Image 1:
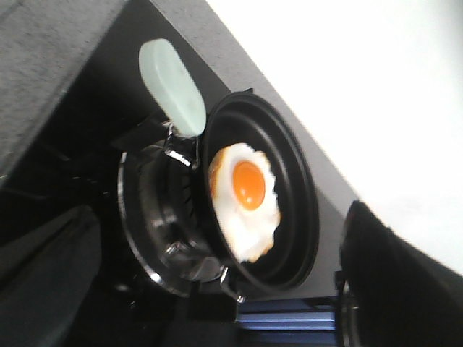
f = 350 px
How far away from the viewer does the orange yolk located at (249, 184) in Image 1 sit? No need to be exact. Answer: 29cm
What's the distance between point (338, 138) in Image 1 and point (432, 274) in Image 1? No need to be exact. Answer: 59cm
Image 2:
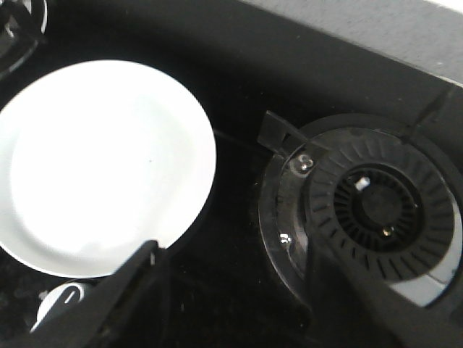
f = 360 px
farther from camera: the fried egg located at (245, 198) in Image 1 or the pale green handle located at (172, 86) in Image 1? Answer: The fried egg
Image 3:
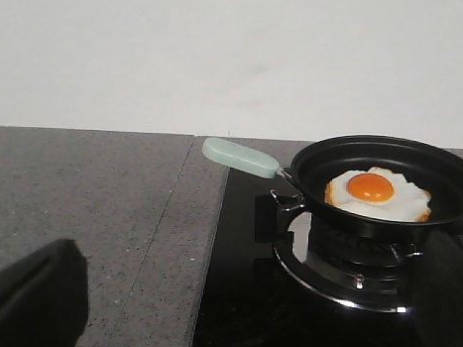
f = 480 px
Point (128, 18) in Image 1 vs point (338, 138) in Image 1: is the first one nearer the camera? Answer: Yes
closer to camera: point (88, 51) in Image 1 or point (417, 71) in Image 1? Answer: Point (88, 51) in Image 1
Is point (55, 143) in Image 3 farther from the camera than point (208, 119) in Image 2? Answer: Yes
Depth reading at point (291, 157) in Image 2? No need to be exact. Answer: 30cm
